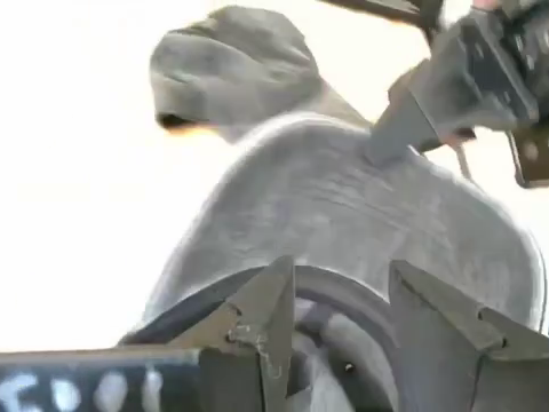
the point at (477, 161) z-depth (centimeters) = 43.1
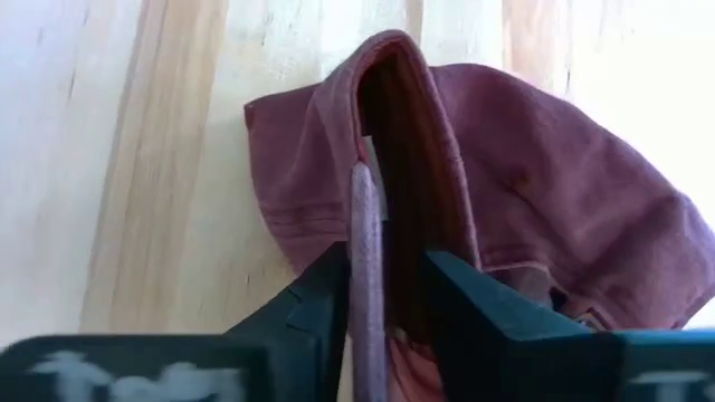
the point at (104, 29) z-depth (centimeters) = 15.1
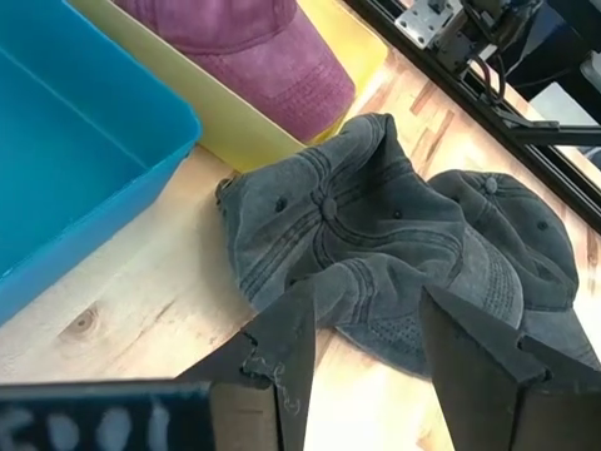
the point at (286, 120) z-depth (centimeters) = 29.3
